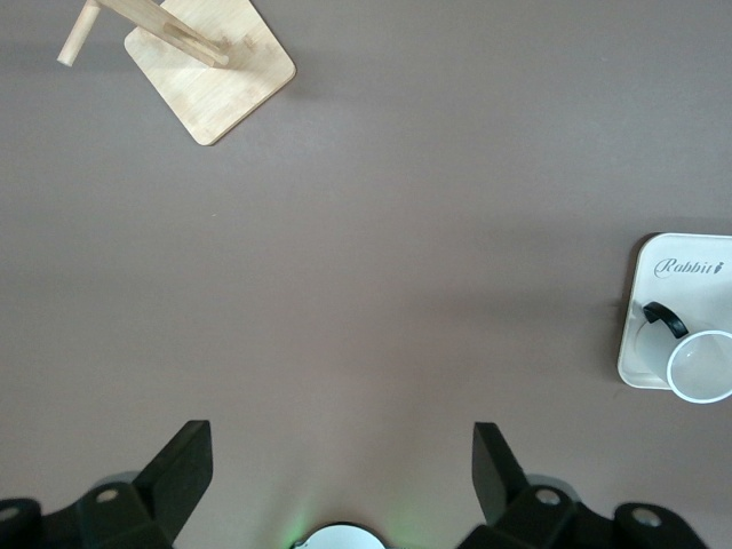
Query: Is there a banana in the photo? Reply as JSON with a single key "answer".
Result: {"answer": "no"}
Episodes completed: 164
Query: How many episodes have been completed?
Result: 164 episodes have been completed.
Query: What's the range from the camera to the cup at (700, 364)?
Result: ~61.0 centimeters
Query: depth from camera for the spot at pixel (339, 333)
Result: ~63.7 centimeters
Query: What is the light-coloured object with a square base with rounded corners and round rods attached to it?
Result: It is a wooden stand, such as a mug rack, with pegs.
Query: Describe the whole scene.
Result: A mostly empty grey-brown surface is seen from above, with a wooden stand at the top left and a white mug with a black handle on a white tray at the right. Two black gripper fingers reach in from the bottom corners, with a white rounded object between them at the bottom edge.
